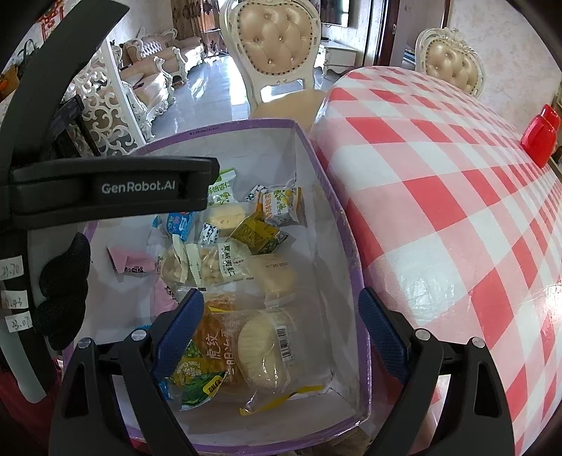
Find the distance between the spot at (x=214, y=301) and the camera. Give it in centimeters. 19.7 cm.
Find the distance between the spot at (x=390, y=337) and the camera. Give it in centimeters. 7.2 cm.
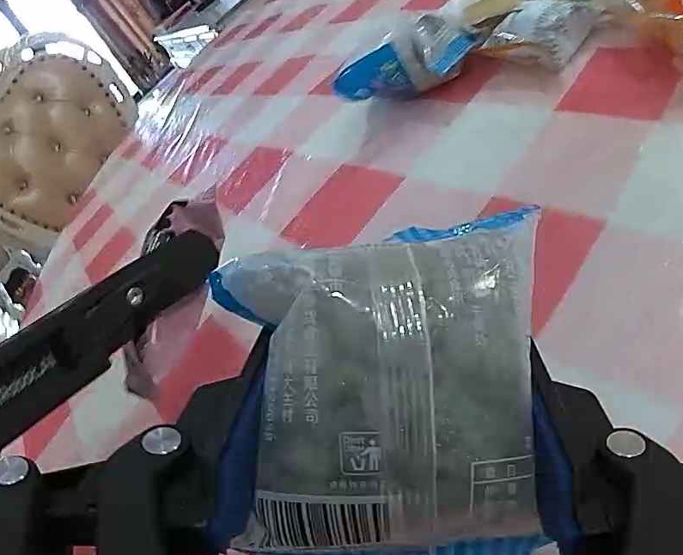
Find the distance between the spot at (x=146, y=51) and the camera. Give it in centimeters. 456.9 cm.
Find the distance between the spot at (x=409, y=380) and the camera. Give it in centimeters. 10.0 cm.
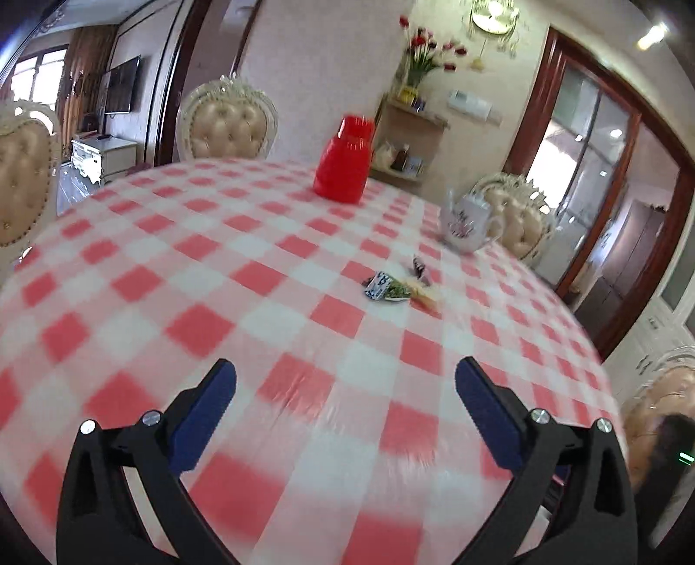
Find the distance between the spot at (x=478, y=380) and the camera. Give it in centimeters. 9.0 cm.
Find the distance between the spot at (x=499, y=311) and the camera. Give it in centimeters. 45.9 cm.
